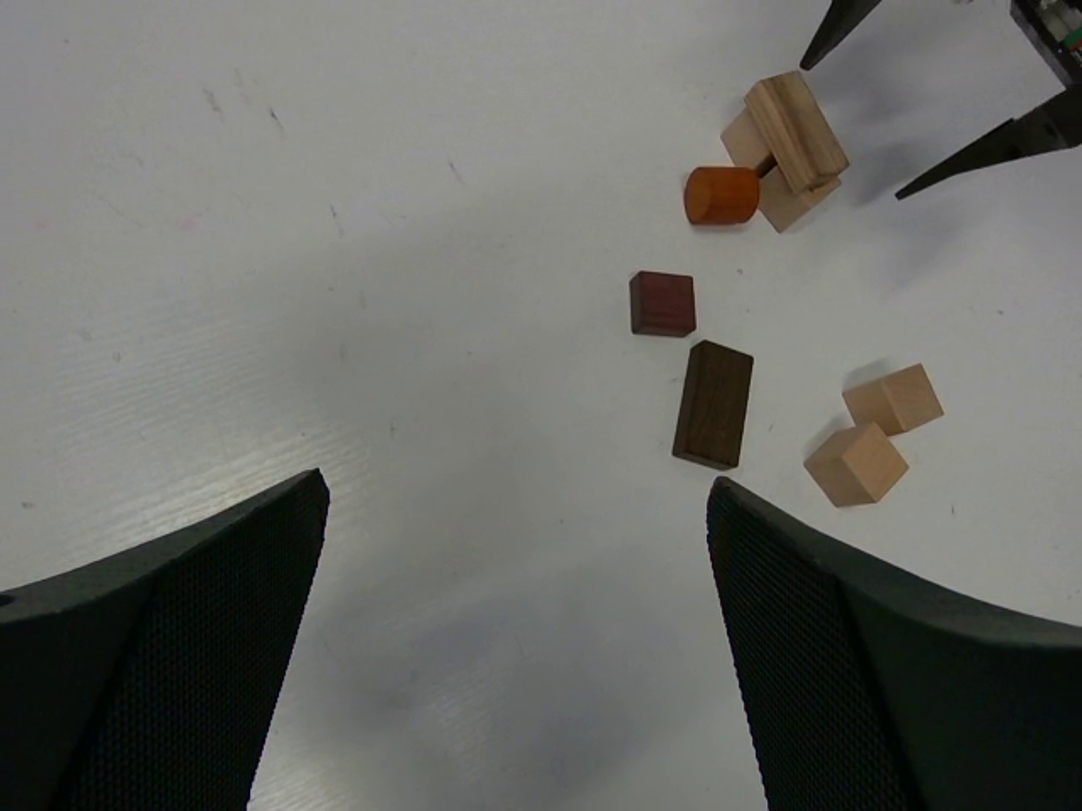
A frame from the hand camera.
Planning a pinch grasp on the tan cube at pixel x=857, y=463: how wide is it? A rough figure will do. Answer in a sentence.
A grasp on the tan cube at pixel x=857, y=463 requires a jaw opening of about 4 cm.
